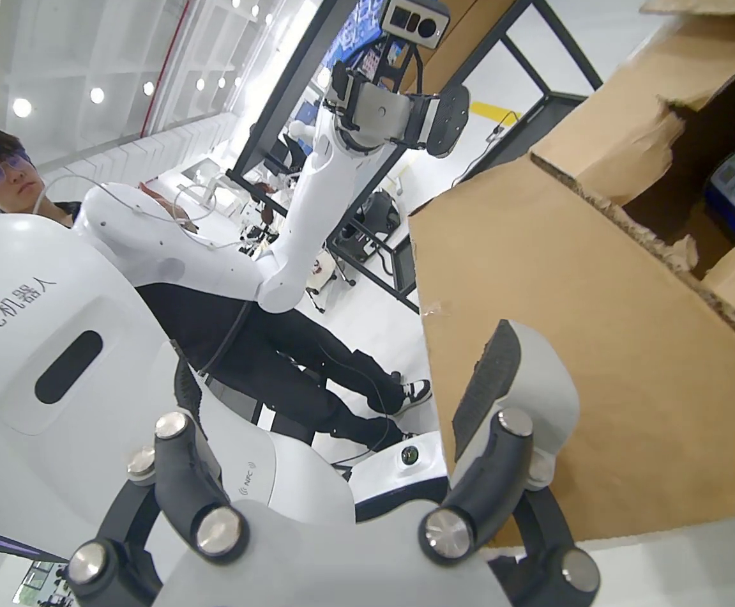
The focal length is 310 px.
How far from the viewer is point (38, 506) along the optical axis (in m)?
0.202

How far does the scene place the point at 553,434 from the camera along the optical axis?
0.076 metres

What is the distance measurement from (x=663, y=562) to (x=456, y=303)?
0.222 m

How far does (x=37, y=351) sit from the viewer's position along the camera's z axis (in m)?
0.211

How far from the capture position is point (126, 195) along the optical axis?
40.4 centimetres

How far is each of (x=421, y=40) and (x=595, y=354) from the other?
1.132 feet

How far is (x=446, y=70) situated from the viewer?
0.703 metres

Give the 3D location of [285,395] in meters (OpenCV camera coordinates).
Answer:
(-0.241, 0.274, 0.910)

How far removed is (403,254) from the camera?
3.645 ft

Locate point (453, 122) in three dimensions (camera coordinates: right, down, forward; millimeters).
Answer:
(80, -166, 284)

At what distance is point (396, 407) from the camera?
1212 millimetres

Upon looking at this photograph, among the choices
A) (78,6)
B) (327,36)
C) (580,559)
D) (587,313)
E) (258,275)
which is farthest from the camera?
(78,6)

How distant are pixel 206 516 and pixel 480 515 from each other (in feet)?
0.184

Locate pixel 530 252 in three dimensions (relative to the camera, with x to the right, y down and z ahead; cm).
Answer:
(10.2, -3.1, 19.6)

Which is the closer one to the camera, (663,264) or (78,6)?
(663,264)

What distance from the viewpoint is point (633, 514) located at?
102mm

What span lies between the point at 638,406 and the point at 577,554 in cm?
7.9

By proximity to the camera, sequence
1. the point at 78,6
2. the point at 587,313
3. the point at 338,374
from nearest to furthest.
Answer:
the point at 587,313 < the point at 338,374 < the point at 78,6

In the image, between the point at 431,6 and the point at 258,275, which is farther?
the point at 258,275

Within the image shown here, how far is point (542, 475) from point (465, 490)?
0.92 inches

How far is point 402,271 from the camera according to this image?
1.070 meters

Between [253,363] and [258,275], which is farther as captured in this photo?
[253,363]

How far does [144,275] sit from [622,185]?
570mm
